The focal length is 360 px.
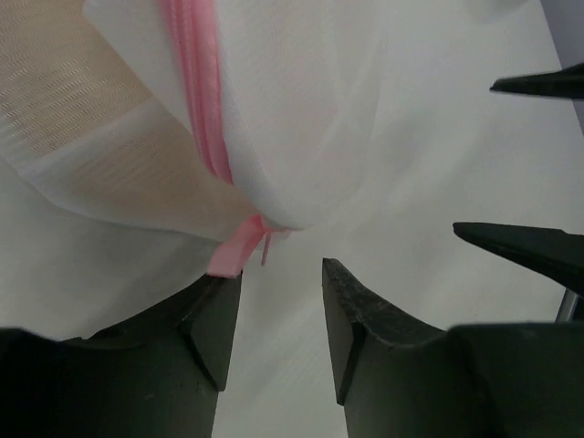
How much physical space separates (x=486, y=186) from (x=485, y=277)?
0.10m

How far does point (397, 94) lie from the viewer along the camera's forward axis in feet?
0.97

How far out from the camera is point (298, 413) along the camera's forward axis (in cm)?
20.9

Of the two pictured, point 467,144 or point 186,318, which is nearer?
point 186,318

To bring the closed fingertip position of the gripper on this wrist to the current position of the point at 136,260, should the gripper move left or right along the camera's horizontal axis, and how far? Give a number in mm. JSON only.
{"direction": "left", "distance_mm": 67}

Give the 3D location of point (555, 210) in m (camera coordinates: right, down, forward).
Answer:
(0.360, -0.019, 0.488)

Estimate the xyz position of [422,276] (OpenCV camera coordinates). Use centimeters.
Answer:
(10.5, 4.3, 29.2)

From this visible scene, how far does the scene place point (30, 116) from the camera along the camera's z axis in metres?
0.14

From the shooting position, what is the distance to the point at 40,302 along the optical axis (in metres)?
0.14

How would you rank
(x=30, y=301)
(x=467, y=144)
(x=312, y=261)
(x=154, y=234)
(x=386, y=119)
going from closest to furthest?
(x=30, y=301) → (x=154, y=234) → (x=312, y=261) → (x=386, y=119) → (x=467, y=144)

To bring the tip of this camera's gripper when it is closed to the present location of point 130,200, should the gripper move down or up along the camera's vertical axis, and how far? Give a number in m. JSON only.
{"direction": "up", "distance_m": 0.027}

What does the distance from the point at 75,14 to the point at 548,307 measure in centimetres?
54.2

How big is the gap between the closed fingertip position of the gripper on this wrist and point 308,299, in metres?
0.08

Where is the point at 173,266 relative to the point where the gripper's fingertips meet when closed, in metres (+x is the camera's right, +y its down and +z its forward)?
(-0.053, 0.005, 0.025)

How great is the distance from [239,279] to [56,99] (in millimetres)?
110

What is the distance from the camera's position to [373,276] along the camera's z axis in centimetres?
25.8

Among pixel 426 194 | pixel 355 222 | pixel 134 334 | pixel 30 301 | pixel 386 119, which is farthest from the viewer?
pixel 426 194

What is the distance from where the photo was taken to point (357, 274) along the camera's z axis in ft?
0.81

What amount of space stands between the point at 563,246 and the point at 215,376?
16.1cm

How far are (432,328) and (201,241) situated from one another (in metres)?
0.13

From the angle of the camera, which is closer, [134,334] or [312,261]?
[134,334]

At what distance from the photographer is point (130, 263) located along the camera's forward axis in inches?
6.41

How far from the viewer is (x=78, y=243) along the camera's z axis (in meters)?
0.15

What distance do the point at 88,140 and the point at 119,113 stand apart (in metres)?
0.02

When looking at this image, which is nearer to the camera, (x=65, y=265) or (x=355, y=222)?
(x=65, y=265)

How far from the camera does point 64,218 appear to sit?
0.488ft

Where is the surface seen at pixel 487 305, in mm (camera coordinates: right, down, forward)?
(192, 80, 351)
